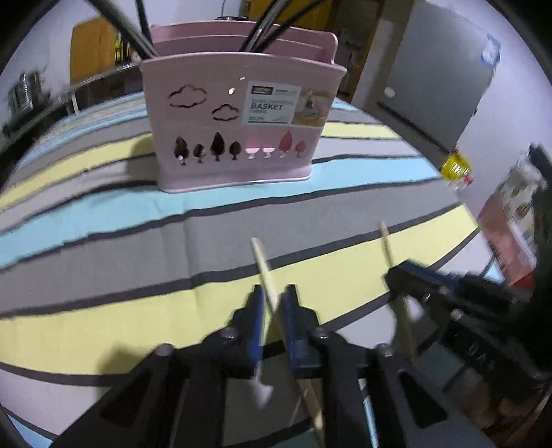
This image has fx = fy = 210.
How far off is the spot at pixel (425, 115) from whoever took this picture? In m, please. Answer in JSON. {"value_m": 0.724}
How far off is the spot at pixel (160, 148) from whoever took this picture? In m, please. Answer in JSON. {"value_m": 0.131}
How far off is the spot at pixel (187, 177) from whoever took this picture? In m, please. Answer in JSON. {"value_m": 0.157}
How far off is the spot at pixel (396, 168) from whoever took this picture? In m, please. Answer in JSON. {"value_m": 0.239}
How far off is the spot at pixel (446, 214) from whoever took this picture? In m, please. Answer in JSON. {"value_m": 0.207}
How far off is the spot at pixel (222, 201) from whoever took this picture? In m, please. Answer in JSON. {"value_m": 0.159}
